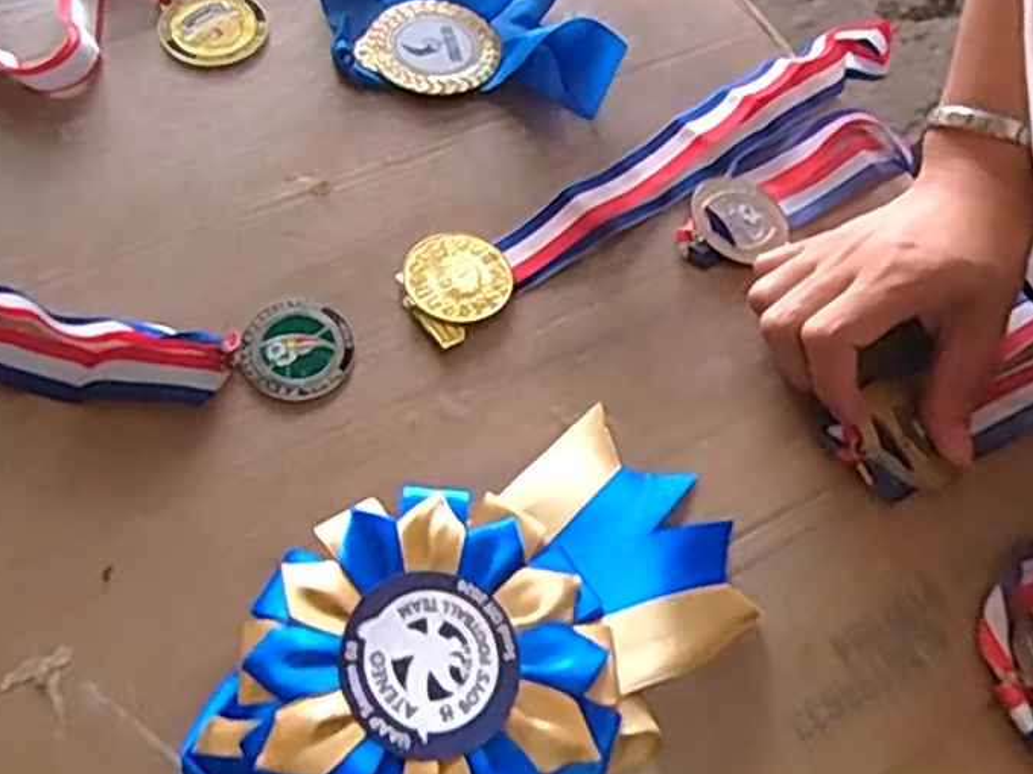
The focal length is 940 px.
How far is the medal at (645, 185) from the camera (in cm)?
48.4
